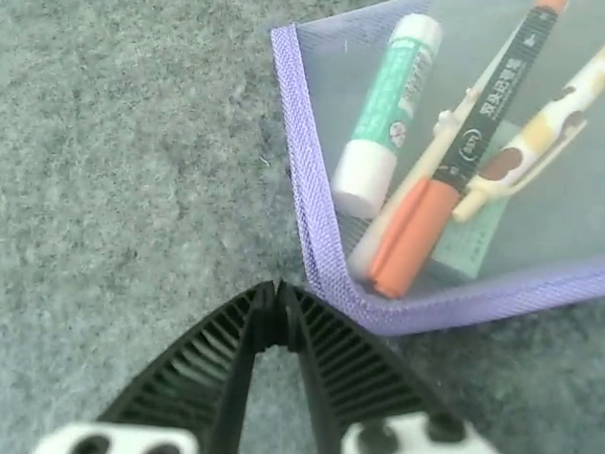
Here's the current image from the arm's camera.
Q1. What's the 3D distance the point at (17, 155) to the green card at (481, 248), in inches? Answer in JSON.
A1. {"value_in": 6.9}

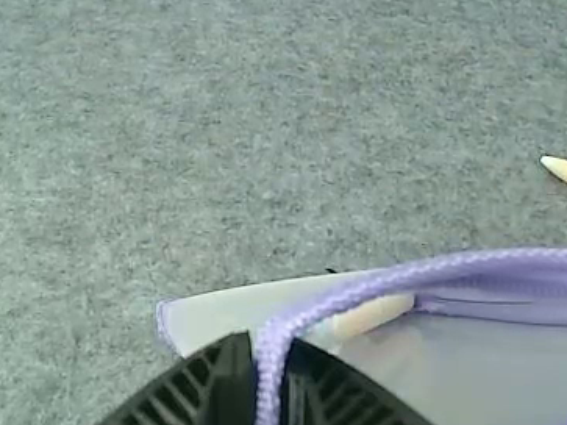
Q2. What's the 3D distance the point at (564, 116) to the point at (239, 342), in inches? Answer in JSON.
A2. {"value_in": 14.0}

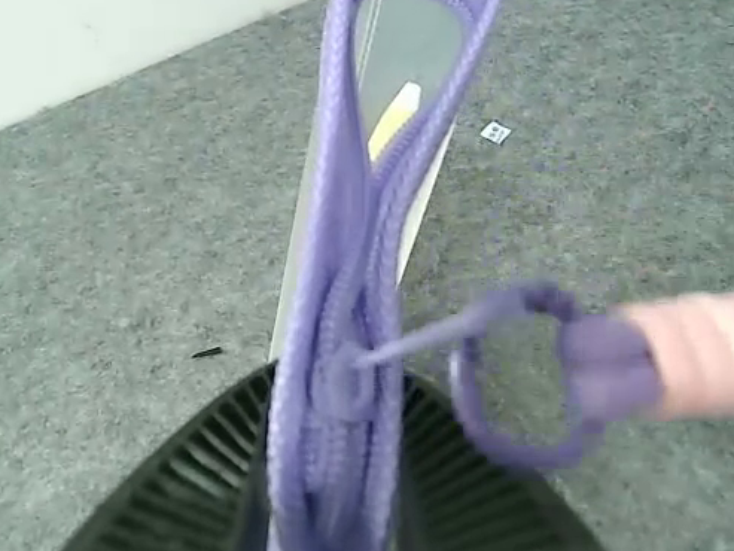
Q3. What's the 3D distance the point at (301, 104) to the point at (289, 149), in inches? Answer in JSON.
A3. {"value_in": 1.2}

